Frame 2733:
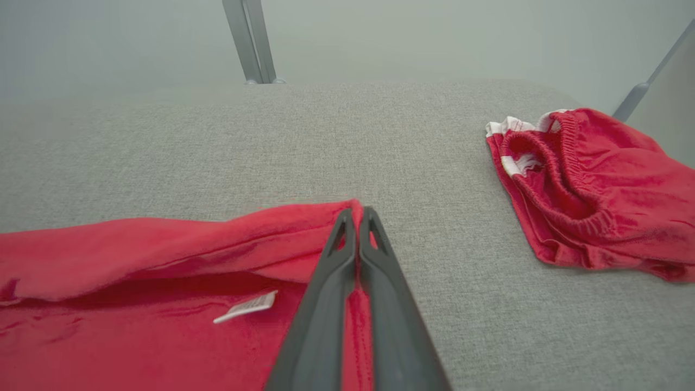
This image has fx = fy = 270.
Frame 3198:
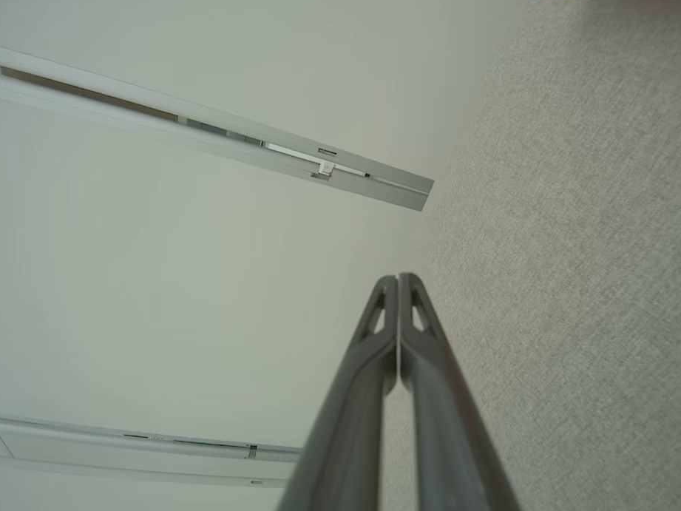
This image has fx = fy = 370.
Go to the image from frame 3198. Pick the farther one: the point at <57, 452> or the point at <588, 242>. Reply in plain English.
Of the pair the point at <57, 452> and the point at <588, 242>, the one farther out is the point at <57, 452>.
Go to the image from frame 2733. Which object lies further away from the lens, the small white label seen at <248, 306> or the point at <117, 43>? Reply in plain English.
Between the point at <117, 43> and the small white label seen at <248, 306>, the one that lies farther from the camera is the point at <117, 43>.
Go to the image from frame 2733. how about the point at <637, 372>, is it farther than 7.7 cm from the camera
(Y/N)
Y.
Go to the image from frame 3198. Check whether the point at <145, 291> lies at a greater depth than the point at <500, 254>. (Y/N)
Y.
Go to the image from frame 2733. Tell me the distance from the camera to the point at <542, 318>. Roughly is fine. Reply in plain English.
The point at <542, 318> is at a depth of 16 cm.
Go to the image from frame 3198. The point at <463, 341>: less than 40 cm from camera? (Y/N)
Y.
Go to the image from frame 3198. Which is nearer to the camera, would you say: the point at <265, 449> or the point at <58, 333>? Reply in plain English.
The nearer to the camera, of the point at <265, 449> and the point at <58, 333>, is the point at <58, 333>.
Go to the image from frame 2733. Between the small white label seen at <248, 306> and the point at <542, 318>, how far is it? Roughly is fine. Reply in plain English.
The vector from the point at <542, 318> to the small white label seen at <248, 306> has a length of 18 cm.
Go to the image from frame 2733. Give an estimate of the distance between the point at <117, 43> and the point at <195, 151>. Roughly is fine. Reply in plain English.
Taking depth into account, the point at <117, 43> and the point at <195, 151> are 58 cm apart.
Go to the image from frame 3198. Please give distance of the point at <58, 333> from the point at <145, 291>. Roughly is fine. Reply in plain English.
In the real scene, the point at <58, 333> and the point at <145, 291> are separated by 29 cm, point to point.
